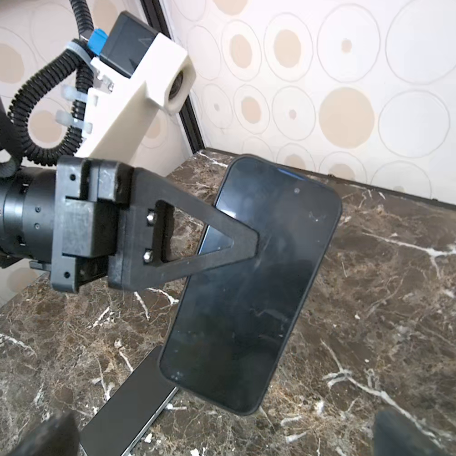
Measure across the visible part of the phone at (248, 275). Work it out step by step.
True size ~ 14.8 cm
Endpoints: (198, 395), (293, 171)
Apparent size = sqrt((293 - 198)**2 + (395 - 171)**2) = 243 px
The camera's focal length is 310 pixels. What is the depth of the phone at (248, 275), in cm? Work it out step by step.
Distance from the camera = focal length * true size / apparent size = 310 * 14.8 / 243 = 18.9 cm
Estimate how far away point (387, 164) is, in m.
0.554
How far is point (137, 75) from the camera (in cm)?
17.3
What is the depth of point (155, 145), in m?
0.817
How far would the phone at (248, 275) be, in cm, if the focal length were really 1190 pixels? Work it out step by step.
Distance from the camera = focal length * true size / apparent size = 1190 * 14.8 / 243 = 72.5 cm
